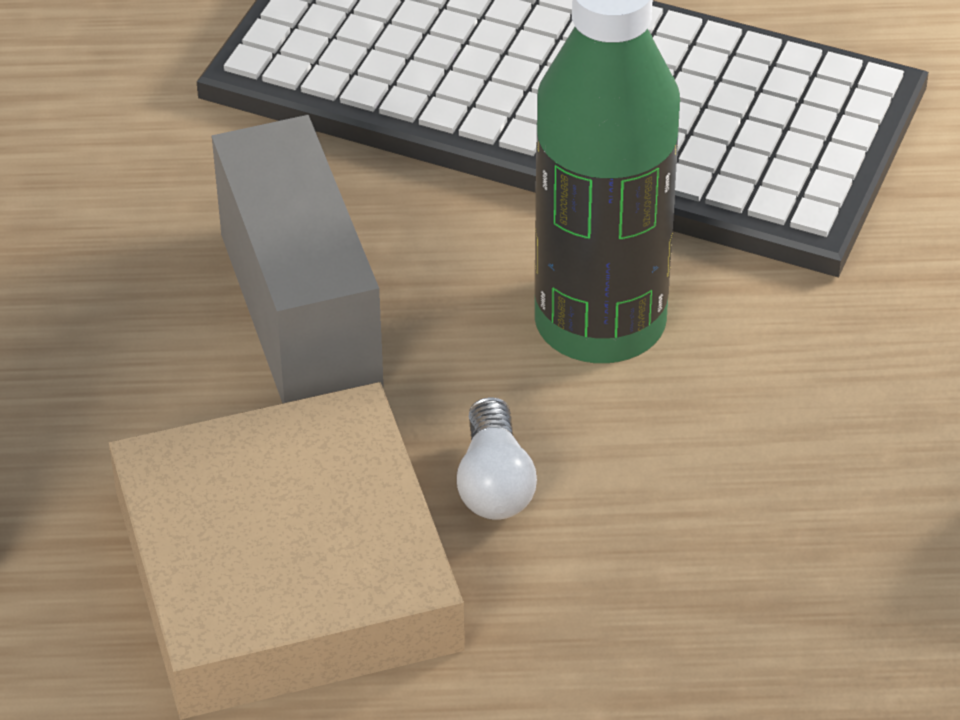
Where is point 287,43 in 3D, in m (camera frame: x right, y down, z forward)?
(-0.087, -0.143, 1.288)

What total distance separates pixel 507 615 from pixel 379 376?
5.05 inches

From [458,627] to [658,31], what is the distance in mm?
350

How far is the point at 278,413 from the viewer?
1.115 meters

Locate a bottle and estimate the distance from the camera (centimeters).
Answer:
[605,186], 110.2 centimeters

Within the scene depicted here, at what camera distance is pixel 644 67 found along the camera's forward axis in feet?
3.539

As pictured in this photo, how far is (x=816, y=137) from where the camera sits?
4.089 feet

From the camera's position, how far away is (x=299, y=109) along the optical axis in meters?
1.264

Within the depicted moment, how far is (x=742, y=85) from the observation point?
4.161ft

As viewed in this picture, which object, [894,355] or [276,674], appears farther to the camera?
[894,355]

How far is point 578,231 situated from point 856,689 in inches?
8.25

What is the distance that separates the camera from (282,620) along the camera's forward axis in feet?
3.427

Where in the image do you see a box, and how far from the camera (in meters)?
(285, 549), 1.068 meters

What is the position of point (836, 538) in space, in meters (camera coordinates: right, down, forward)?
(0.138, 0.069, 1.110)

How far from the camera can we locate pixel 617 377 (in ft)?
3.835

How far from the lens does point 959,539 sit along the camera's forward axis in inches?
43.66

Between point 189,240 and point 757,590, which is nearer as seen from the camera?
point 757,590

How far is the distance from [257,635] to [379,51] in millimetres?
343

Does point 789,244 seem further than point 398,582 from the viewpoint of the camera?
Yes
